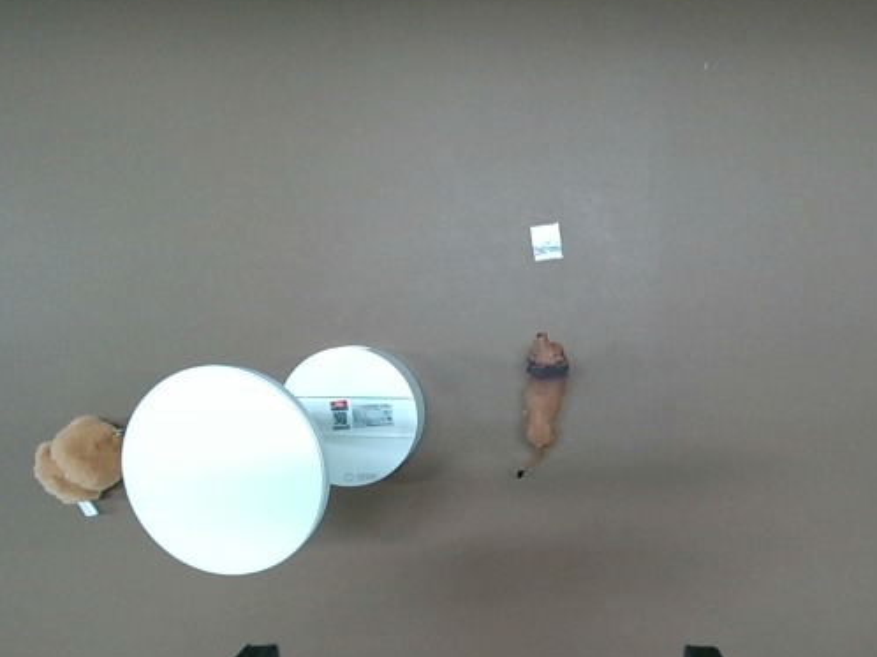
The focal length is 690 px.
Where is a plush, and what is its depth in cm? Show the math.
Pixel: (81, 458)
Edge pixels: (62, 431), (103, 488)
Size in the image = sqrt((103 - 62)^2 + (488 - 431)^2) = 70 px
Physical size ≈ 5.8 cm
Depth = focal length * physical size / size in the image = 690 * 5.8 / 70 = 57.2 cm
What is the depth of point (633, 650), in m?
0.62
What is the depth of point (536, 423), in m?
0.56
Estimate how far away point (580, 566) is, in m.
0.61
